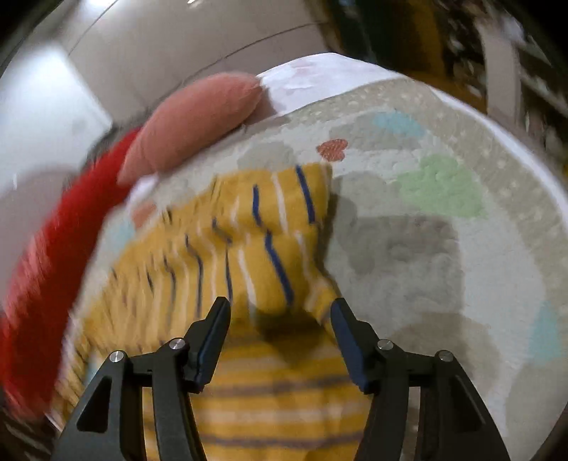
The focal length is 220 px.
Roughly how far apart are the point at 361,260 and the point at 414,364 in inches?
3.77

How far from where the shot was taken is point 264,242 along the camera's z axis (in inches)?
6.16

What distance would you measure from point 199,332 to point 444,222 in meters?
0.18

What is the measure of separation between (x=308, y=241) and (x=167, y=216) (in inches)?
10.68

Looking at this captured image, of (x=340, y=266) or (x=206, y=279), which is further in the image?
(x=206, y=279)

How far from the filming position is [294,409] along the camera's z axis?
104 millimetres

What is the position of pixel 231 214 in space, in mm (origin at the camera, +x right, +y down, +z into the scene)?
(-41, -25, 179)

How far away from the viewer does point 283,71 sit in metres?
0.70

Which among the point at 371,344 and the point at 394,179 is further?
the point at 394,179

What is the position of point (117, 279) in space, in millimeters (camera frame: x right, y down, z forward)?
(-276, 59, 292)

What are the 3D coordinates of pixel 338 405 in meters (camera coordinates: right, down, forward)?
(0.033, 0.092, 0.096)

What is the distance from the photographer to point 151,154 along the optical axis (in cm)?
40.8

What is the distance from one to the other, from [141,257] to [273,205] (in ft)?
0.81

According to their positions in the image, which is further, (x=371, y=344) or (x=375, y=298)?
(x=375, y=298)

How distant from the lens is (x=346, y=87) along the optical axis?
1.218 feet

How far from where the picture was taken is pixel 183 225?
0.28 meters

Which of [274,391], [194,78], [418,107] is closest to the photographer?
[274,391]

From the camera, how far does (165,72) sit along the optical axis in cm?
128.1

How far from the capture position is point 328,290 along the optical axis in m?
0.13

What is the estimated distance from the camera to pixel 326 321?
12.5 centimetres

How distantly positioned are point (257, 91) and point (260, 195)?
299mm

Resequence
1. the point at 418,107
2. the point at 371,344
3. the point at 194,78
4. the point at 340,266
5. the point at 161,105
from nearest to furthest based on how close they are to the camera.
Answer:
1. the point at 371,344
2. the point at 340,266
3. the point at 418,107
4. the point at 161,105
5. the point at 194,78

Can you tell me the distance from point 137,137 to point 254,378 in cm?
57.0
